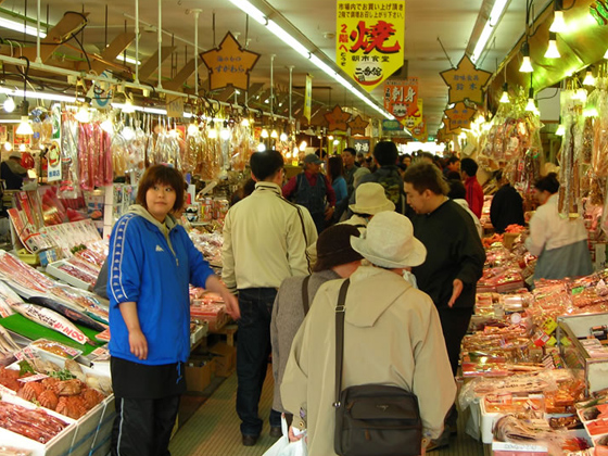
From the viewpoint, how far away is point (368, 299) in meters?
2.86

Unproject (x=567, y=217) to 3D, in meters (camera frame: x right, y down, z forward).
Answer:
(2.02, -0.08, 5.75)

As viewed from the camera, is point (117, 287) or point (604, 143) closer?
point (117, 287)

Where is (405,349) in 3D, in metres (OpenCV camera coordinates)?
(0.38, 0.46, 2.84)

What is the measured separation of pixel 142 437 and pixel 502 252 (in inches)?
236

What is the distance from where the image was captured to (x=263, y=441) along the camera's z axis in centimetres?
521

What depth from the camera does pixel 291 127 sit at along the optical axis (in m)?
16.0

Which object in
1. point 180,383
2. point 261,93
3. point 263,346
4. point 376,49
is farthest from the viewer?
point 261,93

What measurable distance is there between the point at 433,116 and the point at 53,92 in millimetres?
31576

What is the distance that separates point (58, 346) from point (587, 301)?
372 centimetres

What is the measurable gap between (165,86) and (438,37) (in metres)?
5.48

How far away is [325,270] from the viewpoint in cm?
349

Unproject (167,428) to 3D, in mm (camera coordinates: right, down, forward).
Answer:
(-779, 1144, 4265)

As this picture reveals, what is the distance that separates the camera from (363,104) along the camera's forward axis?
1212 inches

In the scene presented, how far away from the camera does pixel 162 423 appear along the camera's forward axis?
167 inches

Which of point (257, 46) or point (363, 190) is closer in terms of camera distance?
point (363, 190)

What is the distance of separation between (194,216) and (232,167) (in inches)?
33.8

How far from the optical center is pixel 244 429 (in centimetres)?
514

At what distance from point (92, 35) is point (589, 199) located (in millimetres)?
10599

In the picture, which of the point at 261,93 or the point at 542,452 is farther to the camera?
the point at 261,93

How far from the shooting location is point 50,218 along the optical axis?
23.3 feet

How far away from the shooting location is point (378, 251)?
2933 millimetres

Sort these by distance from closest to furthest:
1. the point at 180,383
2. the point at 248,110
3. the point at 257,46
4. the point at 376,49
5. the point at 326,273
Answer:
the point at 326,273 → the point at 180,383 → the point at 376,49 → the point at 248,110 → the point at 257,46
